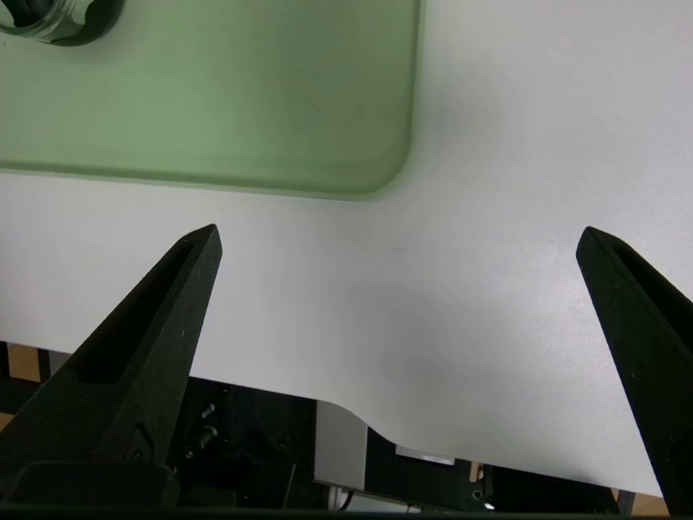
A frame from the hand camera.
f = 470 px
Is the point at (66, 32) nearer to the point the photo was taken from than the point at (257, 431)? yes
